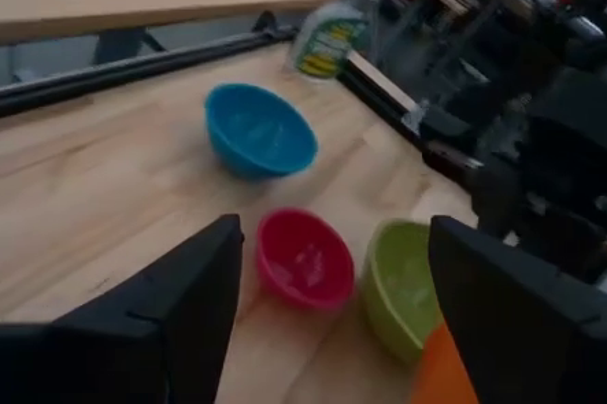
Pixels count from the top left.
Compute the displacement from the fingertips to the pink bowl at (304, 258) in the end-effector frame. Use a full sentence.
Reaching the pink bowl means the fingers travel 1.1 centimeters to the left, 21.4 centimeters down and 33.3 centimeters forward.

